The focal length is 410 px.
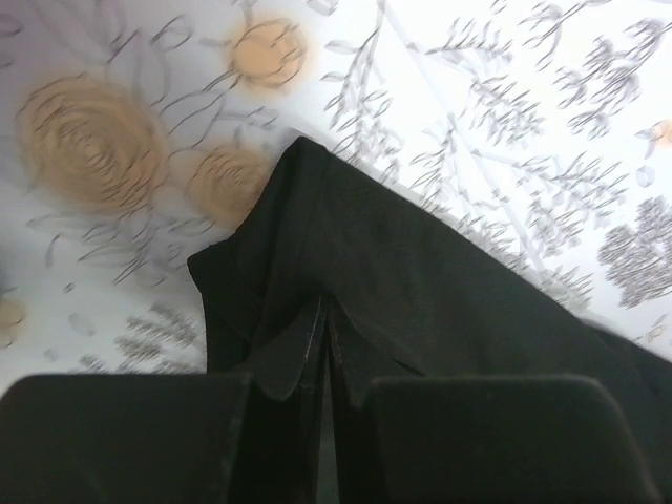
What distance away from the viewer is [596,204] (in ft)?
0.51

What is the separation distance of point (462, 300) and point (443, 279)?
0.043ft

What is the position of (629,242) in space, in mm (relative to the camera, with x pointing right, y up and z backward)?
(122, 6, -165)

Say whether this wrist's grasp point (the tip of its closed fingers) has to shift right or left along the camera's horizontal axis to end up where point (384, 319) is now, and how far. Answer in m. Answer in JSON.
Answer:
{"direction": "right", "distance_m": 0.023}

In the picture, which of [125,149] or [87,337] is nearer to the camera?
[125,149]

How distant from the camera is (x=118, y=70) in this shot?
109mm

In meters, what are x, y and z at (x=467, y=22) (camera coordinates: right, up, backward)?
(0.041, 0.068, -0.118)

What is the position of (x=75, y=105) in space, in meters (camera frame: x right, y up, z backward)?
(-0.069, 0.041, -0.111)

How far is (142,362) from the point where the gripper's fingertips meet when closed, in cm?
7.1

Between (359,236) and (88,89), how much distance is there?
90mm

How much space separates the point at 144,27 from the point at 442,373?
15.9cm

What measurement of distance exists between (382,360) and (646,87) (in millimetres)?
133

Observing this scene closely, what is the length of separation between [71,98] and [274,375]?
94mm

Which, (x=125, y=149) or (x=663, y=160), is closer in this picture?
(x=125, y=149)

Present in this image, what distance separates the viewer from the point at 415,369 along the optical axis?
16.8 cm

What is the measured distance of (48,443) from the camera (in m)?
0.03

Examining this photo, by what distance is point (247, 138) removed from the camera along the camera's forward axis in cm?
12.3

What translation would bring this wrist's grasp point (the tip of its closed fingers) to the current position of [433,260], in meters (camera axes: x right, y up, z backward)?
(0.040, 0.016, 0.000)

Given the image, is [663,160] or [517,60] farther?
[663,160]

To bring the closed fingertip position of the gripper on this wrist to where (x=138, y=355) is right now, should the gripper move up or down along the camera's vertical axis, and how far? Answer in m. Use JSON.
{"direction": "down", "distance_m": 0.019}

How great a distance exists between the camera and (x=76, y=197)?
0.400ft

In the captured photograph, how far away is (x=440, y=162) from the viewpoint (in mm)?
136

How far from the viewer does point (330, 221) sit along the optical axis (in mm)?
137

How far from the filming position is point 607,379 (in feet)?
0.61

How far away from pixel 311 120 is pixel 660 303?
179 mm
